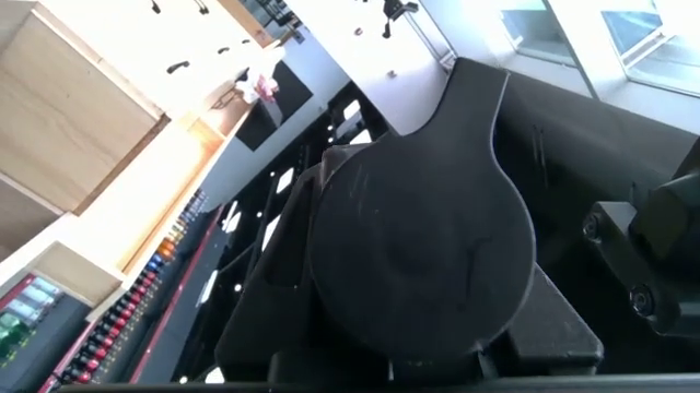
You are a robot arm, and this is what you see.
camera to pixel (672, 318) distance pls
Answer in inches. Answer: About 7.5 in from the camera.
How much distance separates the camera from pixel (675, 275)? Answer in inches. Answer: Somewhere near 8.0 in.
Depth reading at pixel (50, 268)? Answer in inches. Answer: About 32.0 in from the camera.
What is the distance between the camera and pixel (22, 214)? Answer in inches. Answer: Maybe 28.4 in.
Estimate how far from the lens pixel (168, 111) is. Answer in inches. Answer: About 26.5 in from the camera.
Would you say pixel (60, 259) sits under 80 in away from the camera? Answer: Yes.
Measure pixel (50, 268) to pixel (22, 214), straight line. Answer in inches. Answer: roughly 6.3 in
